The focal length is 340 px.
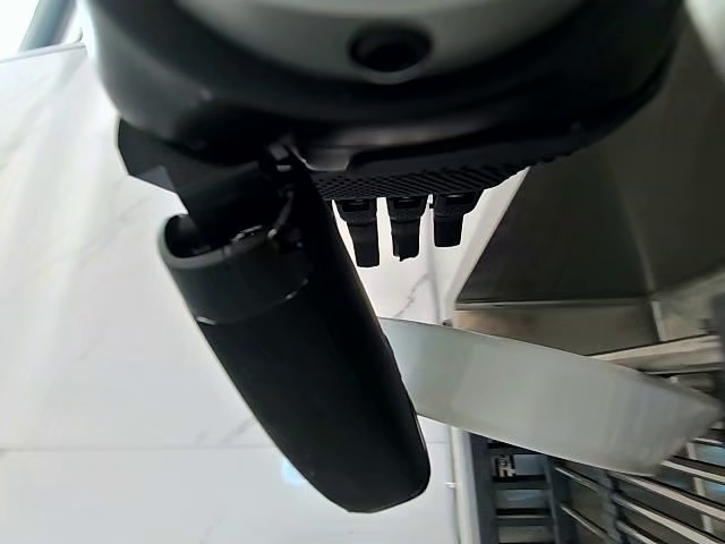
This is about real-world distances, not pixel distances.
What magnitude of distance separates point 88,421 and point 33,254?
32.3 cm

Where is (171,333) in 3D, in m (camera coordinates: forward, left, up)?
(0.532, 0.295, -0.079)

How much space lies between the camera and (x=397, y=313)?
520mm

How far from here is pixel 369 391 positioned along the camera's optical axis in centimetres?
7.4

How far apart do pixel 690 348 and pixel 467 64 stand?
0.19m

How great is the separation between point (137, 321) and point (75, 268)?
0.16 m

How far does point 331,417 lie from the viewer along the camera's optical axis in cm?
7.3

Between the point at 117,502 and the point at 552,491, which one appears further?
the point at 117,502

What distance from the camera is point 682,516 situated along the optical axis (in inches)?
6.83

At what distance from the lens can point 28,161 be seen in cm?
66.4

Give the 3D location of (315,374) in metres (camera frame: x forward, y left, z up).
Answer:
(0.068, 0.009, -0.018)

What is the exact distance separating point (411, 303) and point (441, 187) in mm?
450

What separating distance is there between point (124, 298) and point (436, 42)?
653 mm

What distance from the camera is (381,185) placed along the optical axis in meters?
0.08

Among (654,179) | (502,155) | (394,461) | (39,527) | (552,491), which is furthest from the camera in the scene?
(39,527)

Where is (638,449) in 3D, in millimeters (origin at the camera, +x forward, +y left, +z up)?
(107, -88, -52)

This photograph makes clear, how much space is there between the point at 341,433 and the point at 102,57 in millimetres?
77

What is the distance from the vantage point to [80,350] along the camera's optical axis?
53.7cm

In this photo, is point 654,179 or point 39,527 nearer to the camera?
point 654,179

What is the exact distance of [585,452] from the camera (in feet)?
0.37

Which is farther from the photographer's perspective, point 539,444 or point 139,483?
point 139,483

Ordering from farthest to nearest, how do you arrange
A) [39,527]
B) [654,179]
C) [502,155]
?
[39,527], [654,179], [502,155]

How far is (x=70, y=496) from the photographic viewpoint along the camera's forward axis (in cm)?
47.9
